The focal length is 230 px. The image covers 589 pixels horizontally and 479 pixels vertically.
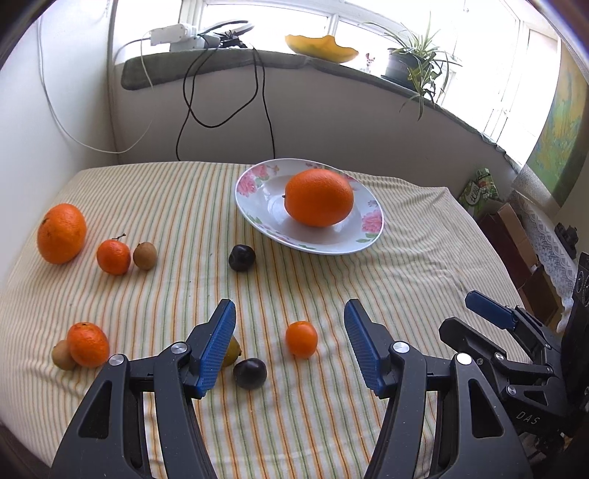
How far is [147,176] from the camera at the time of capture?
11.32 inches

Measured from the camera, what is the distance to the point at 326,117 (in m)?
0.477

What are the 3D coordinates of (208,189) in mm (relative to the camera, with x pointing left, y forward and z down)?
(109, 285, -75)

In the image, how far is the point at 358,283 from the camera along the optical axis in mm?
224

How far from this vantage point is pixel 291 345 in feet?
0.508

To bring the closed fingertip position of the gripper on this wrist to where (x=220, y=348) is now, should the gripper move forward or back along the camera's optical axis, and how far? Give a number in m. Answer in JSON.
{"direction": "back", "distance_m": 0.041}

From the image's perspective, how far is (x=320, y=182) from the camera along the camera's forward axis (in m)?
0.222

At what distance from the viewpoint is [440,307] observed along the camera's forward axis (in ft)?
0.703

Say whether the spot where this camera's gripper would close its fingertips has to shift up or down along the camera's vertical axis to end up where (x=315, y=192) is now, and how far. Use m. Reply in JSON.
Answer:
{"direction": "up", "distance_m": 0.088}

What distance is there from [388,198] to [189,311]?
0.338 metres

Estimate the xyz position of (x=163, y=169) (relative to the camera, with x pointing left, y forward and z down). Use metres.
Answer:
(0.201, 0.304, -0.120)

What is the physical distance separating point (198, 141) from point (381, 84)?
0.467 meters

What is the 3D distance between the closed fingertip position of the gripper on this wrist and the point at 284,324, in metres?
0.057

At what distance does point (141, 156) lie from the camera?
0.455 meters

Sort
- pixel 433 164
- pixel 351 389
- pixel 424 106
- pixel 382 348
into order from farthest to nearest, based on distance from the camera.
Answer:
pixel 433 164 → pixel 424 106 → pixel 351 389 → pixel 382 348

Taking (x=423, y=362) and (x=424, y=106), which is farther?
(x=424, y=106)

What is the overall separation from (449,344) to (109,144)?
2.272 feet

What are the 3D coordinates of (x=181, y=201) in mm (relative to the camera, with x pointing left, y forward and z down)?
(137, 259, -55)

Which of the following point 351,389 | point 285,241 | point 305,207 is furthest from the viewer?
point 305,207

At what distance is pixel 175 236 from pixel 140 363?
180 millimetres

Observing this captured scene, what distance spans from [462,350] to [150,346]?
8.81 inches

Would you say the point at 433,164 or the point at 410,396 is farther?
the point at 433,164

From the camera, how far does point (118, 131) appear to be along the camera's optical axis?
1.272 ft

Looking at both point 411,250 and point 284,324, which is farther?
point 411,250

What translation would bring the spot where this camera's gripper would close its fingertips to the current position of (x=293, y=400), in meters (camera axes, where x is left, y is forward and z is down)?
(-0.003, 0.006, 0.078)

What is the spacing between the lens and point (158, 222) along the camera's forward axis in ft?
0.760

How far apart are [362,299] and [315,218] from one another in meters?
0.096
